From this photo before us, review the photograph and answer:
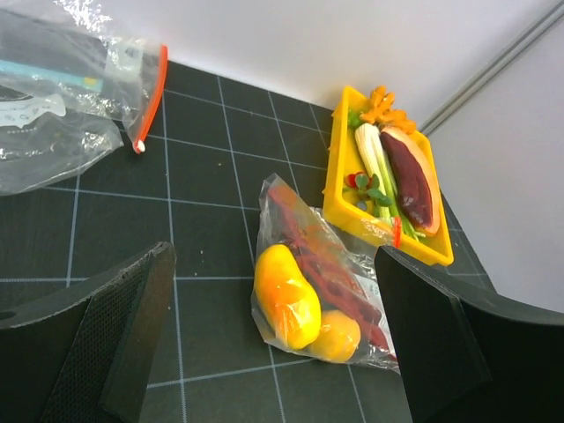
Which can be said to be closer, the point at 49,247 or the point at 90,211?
the point at 49,247

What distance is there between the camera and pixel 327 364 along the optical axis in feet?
1.399

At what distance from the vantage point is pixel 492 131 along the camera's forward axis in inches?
31.81

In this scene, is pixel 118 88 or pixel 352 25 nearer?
pixel 118 88

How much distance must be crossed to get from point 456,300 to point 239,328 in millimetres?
343

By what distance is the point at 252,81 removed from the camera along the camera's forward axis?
2.247 ft

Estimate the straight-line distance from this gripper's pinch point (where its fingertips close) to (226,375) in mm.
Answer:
265

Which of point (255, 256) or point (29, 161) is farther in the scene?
point (255, 256)

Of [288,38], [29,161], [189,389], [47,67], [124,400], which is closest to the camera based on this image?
[124,400]

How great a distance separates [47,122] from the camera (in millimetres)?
392

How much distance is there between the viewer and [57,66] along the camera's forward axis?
0.435 meters

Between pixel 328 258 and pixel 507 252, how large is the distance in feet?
1.735

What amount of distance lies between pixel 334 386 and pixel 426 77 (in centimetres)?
71.8

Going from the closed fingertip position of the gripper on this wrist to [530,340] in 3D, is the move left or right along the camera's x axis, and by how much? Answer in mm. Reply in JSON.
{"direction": "right", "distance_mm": 46}

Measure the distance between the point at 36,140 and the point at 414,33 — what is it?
0.692 metres

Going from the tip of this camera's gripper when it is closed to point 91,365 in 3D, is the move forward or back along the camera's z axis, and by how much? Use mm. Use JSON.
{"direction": "back", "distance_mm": 66}

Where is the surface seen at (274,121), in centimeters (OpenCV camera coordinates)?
(-1.6, -17.4, 65.4)

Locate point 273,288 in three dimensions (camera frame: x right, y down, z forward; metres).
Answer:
(-0.010, 0.083, 0.382)

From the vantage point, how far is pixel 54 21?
49.8 centimetres

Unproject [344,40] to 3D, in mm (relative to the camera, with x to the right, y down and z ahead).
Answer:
(120, -339, 676)

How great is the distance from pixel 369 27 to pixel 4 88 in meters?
0.598

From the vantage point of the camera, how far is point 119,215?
0.397 m

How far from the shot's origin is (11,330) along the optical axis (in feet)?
0.199

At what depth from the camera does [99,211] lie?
1.272 ft

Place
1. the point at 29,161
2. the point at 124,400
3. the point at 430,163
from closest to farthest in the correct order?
the point at 124,400, the point at 29,161, the point at 430,163

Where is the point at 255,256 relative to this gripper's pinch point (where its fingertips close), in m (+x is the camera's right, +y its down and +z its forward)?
(-0.034, 0.039, 0.313)

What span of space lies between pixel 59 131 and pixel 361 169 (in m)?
0.523
